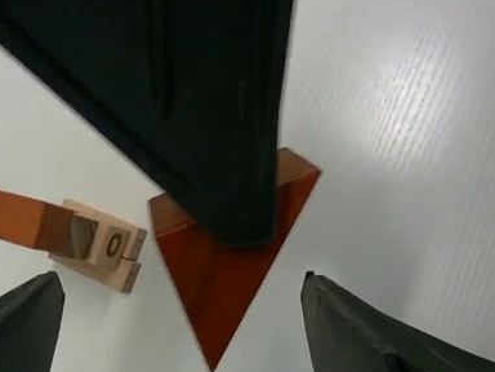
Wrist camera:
(1) fingers to the reddish-brown triangular wedge how far
Solution: About 30 millimetres.
